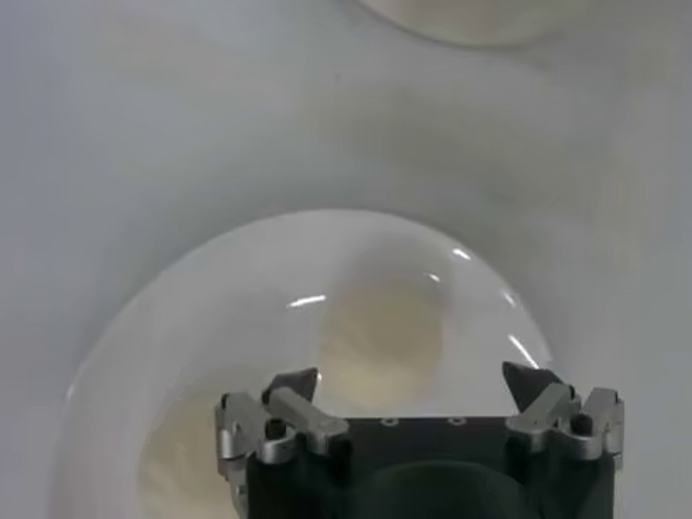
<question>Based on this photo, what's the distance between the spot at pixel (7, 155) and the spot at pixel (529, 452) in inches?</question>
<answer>11.9 inches</answer>
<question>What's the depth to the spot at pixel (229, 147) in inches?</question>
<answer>11.6 inches</answer>
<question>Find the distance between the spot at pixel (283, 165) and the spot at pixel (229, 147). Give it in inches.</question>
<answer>1.4 inches</answer>
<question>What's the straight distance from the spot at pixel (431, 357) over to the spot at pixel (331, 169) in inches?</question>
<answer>5.5 inches</answer>
